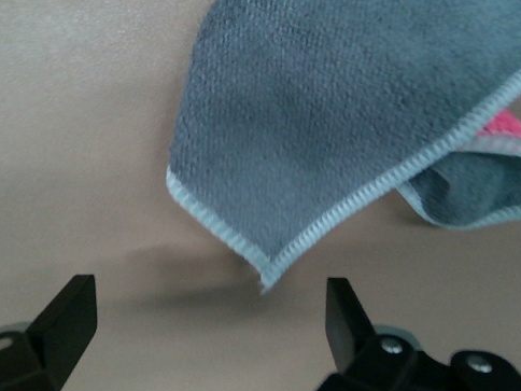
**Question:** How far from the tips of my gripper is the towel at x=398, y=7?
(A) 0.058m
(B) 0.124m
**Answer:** (B)

